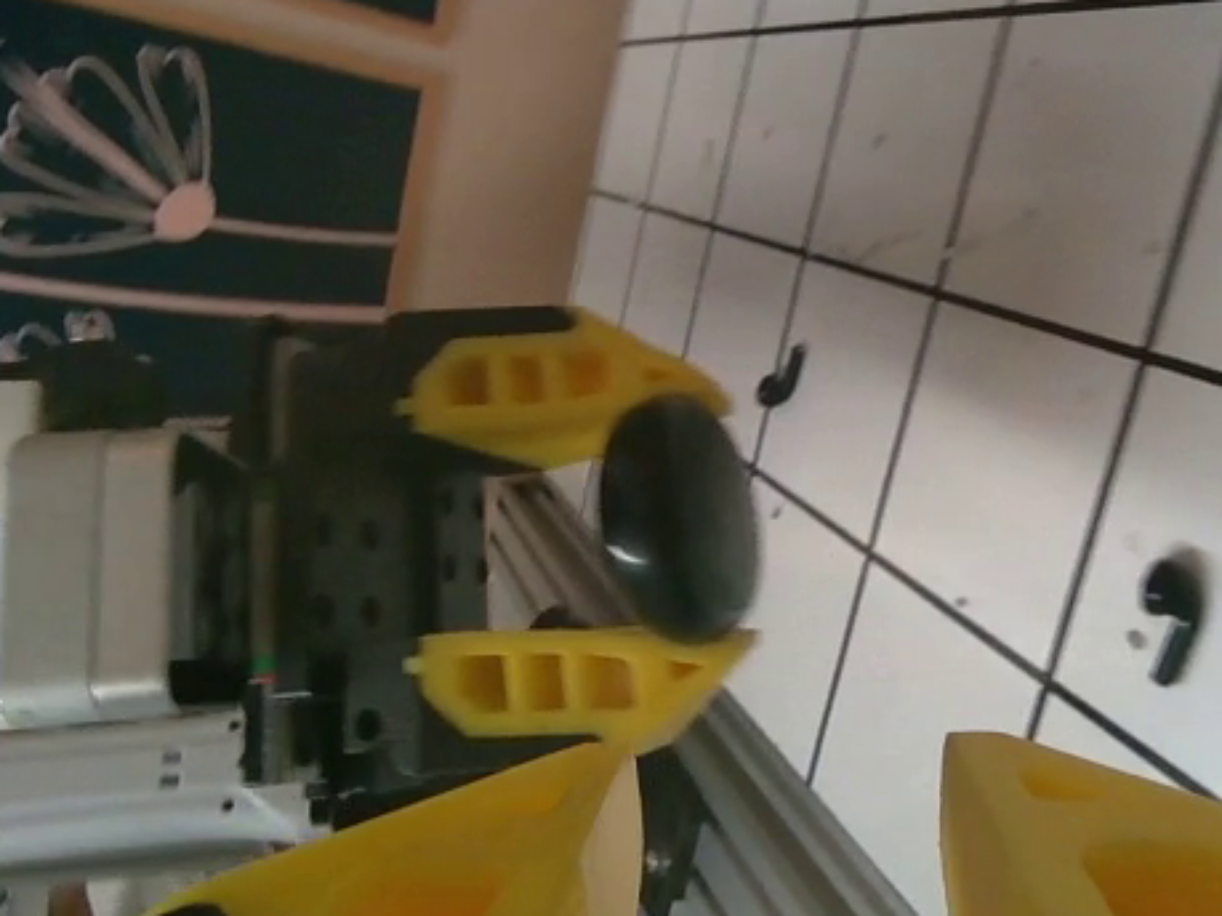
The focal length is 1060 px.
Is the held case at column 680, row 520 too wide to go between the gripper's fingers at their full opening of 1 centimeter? Yes
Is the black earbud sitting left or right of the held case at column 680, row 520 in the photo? Right
